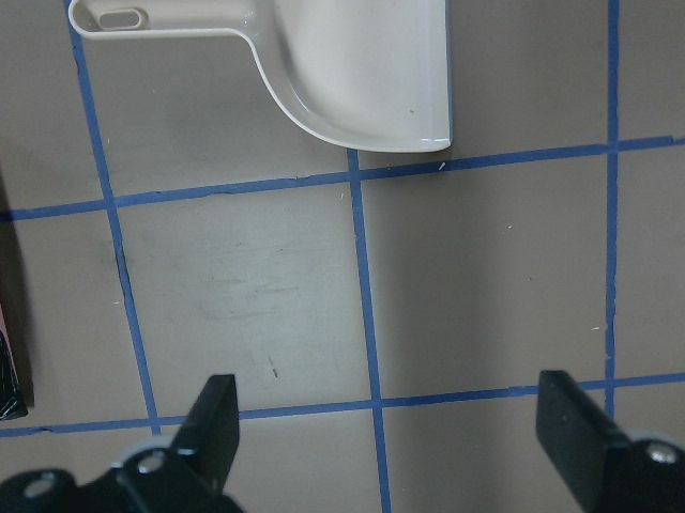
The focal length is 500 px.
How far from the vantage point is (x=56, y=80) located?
462mm

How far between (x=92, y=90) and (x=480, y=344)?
445mm

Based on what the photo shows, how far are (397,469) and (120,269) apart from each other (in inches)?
14.05

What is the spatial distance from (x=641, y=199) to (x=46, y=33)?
1.874ft

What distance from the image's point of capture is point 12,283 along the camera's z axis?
506 millimetres

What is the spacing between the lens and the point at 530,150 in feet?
1.521

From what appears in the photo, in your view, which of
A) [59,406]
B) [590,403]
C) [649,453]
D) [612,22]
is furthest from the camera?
[59,406]

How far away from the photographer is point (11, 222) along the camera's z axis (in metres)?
0.492

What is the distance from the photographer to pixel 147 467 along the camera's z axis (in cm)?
9.4

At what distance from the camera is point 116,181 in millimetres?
481

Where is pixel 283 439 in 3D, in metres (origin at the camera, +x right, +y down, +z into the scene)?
(-0.073, 0.198, 0.536)

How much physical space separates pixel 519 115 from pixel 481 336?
215mm

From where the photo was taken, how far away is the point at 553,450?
0.129 meters

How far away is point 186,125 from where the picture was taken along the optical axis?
0.468 metres

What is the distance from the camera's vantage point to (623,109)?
1.488ft

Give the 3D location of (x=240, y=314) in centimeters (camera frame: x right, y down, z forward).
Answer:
(-11.2, 6.0, 50.6)

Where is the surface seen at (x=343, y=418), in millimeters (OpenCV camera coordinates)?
(-9, 173, 528)

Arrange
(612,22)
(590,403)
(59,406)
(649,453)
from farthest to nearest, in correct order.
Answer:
(59,406) → (612,22) → (590,403) → (649,453)

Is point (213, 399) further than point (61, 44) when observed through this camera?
No

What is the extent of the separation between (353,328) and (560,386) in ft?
1.257

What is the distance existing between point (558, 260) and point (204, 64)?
38.0cm

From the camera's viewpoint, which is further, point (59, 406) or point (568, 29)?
point (59, 406)

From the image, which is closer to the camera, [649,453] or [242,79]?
[649,453]
